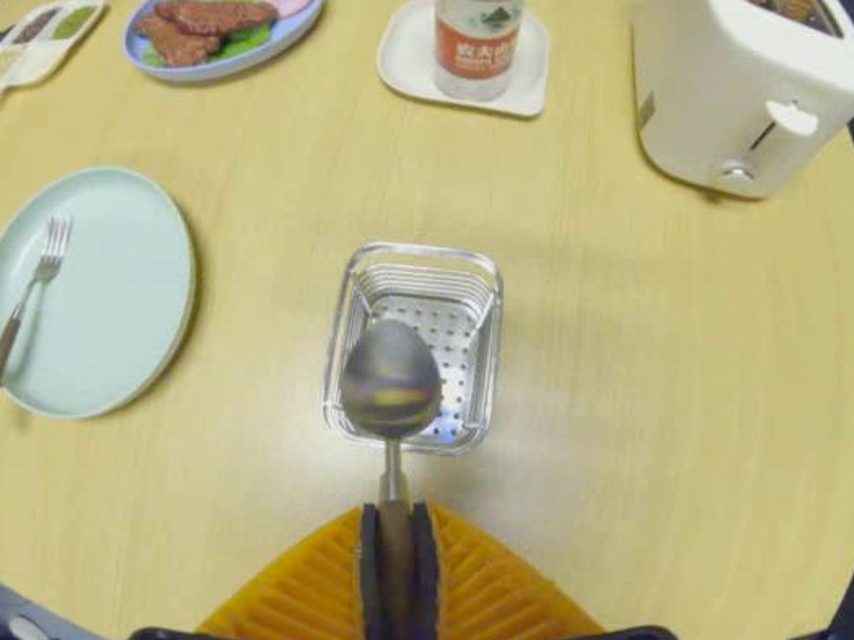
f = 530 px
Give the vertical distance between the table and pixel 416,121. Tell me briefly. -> Relative to the table, the height of pixel 416,121 is 0.0 cm.
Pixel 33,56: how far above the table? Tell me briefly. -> Pixel 33,56 is 2.0 cm above the table.
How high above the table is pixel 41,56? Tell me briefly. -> Pixel 41,56 is 1.9 cm above the table.
